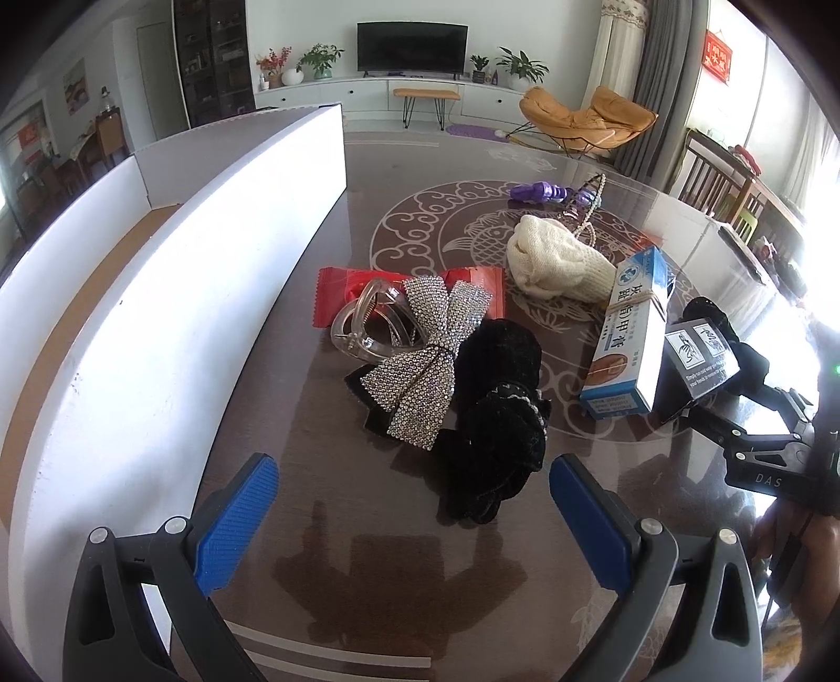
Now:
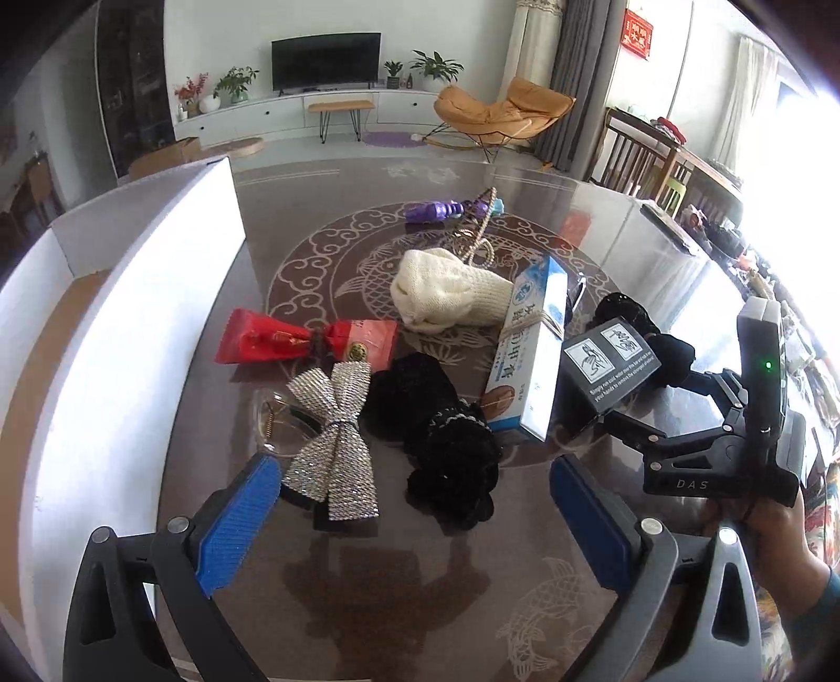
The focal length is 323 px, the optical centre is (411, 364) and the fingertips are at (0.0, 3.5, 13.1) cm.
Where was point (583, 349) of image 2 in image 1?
[679, 338]
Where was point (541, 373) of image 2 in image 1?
[651, 345]
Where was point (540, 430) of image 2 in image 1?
[648, 400]
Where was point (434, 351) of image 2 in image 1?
[541, 316]
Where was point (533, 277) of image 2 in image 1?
[638, 263]
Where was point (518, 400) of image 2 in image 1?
[632, 366]
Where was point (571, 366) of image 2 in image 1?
[670, 350]
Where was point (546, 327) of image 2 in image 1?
[654, 306]
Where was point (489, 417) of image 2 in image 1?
[598, 383]
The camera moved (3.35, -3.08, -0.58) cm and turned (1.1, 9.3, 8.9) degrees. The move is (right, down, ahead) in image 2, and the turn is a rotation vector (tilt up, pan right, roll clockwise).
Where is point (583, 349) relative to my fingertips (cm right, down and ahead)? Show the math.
Same point in image 1: (679, 338)
Lens distortion: too large to triangulate
Depth by eye ≈ 19.9 cm
Right of the camera ≈ 11.8 cm
Down from the camera ≈ -1.0 cm
Offset = (right, down, depth) - fingertips = (11.8, -1.0, 19.9) - (0.0, 3.5, 13.1) = (11.8, -4.5, 6.8) cm
Is that point where the fingertips would close? no
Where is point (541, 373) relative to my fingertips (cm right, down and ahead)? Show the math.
Same point in image 1: (651, 345)
Lens distortion: too large to triangulate
Depth by eye ≈ 16.8 cm
Right of the camera ≈ 7.1 cm
Down from the camera ≈ 0.5 cm
Offset = (right, down, depth) - fingertips = (7.1, 0.5, 16.8) - (0.0, 3.5, 13.1) = (7.1, -3.0, 3.7) cm
Is that point where the fingertips would close? no
